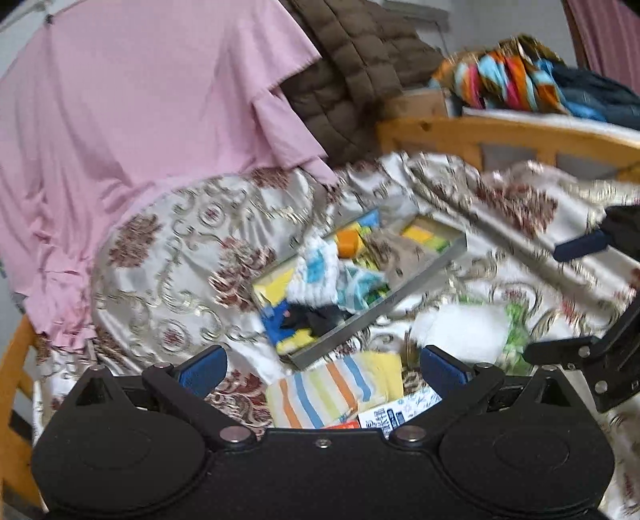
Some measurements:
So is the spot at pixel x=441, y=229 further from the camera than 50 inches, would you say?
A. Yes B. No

B.

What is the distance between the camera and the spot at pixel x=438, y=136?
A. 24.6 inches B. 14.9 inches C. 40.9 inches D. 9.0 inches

A.

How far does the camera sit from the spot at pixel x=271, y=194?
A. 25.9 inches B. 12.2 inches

A.

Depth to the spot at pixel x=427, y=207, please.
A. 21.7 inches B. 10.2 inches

A.

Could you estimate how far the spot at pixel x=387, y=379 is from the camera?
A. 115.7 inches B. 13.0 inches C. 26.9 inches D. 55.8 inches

B.

